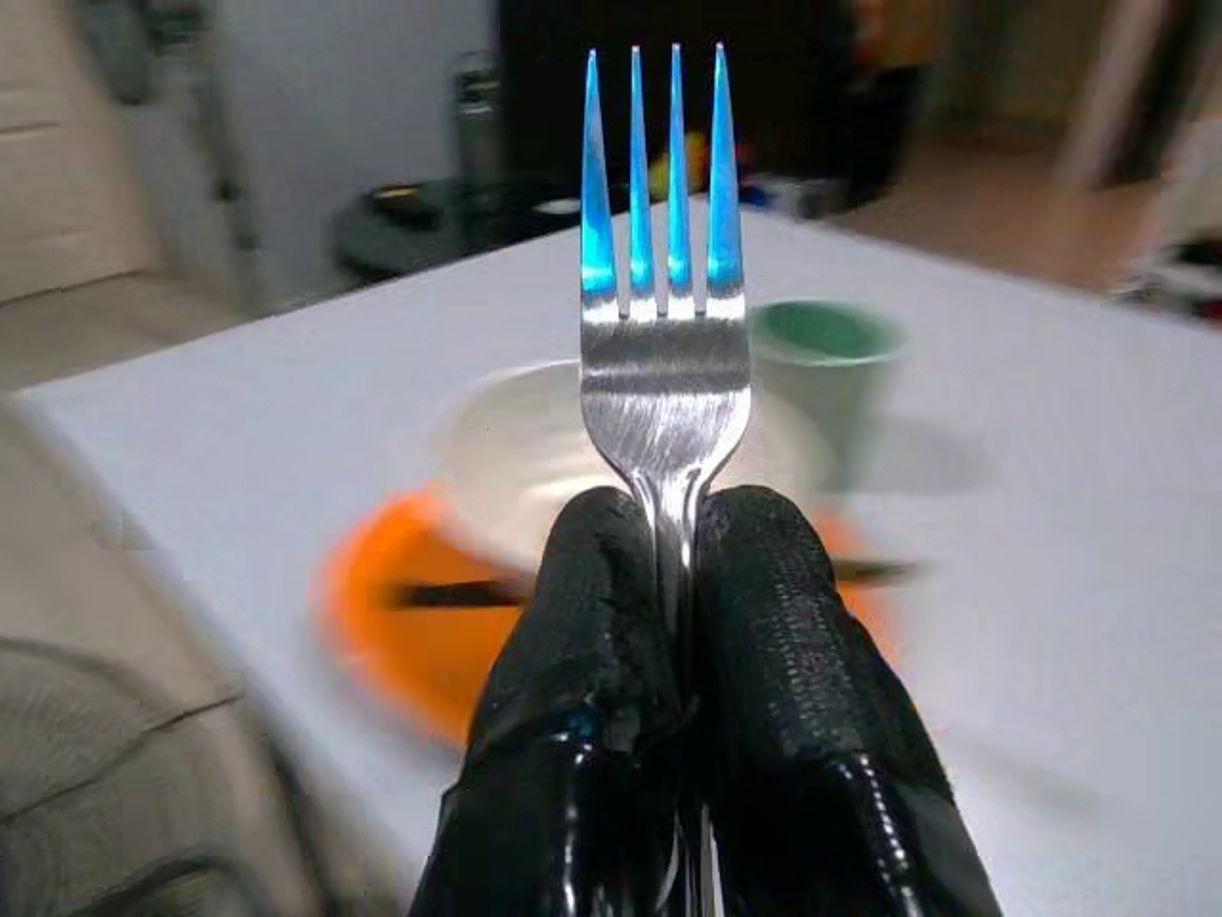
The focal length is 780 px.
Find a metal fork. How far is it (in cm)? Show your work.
Position in the image: (663, 362)
Endpoints: (581, 370), (749, 370)
Apparent size = 749 - 581 = 168 px
True size ≈ 2.5 cm
Depth = focal length · true size / apparent size = 780 · 2.5 / 168 = 11.6 cm
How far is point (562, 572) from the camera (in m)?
0.077
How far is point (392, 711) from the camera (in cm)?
28.6
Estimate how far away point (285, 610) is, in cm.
32.9
